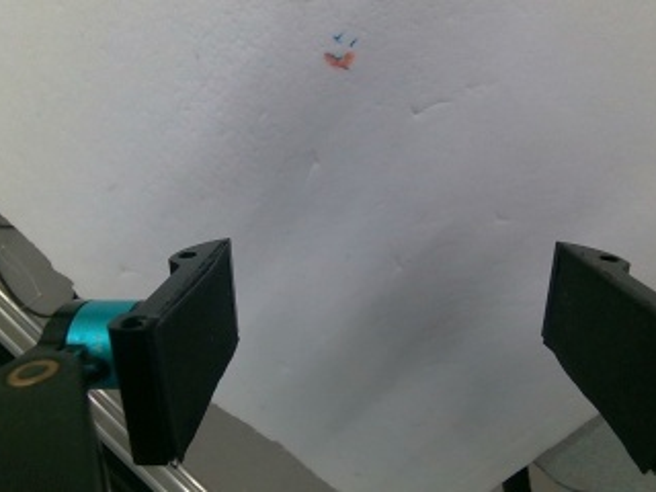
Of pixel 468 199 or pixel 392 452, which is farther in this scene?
pixel 392 452

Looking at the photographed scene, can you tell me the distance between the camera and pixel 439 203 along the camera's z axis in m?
0.139

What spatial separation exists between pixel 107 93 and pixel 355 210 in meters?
0.095

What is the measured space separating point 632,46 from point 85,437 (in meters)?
0.153

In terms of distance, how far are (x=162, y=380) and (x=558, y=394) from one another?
5.15 inches

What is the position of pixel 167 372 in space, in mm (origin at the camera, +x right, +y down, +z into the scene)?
(-25, 20, 71)

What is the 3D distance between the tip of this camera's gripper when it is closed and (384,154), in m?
0.045

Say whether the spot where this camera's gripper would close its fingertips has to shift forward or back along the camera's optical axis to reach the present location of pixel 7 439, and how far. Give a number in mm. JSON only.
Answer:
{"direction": "back", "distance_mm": 59}

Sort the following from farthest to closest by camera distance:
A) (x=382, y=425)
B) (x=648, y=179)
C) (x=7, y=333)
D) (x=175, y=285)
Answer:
(x=7, y=333), (x=382, y=425), (x=648, y=179), (x=175, y=285)

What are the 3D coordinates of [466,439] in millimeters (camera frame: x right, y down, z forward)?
(49, 69, 155)

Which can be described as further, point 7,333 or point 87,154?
point 7,333

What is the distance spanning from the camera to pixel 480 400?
0.150 meters

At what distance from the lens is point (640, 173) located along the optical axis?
12.6cm

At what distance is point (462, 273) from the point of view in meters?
0.142

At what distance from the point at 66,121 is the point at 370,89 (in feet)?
0.356

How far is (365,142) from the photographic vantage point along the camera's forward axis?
5.52 inches

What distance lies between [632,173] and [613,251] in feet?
0.078

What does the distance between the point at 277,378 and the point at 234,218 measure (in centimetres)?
6.1

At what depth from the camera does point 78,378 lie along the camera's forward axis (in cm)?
6.5

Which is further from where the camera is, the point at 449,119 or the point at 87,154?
the point at 87,154

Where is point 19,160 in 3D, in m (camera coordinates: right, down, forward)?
(-0.114, -0.032, 0.167)

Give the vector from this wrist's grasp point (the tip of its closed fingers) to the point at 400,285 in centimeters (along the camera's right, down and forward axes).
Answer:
(0.9, 0.7, 3.6)

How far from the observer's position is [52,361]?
0.224 feet

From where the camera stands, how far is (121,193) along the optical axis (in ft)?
0.531

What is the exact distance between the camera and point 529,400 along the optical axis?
0.482ft

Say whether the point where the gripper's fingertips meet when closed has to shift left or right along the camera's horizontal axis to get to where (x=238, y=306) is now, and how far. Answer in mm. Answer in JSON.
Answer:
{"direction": "left", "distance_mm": 47}

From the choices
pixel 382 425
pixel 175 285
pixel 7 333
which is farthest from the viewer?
pixel 7 333
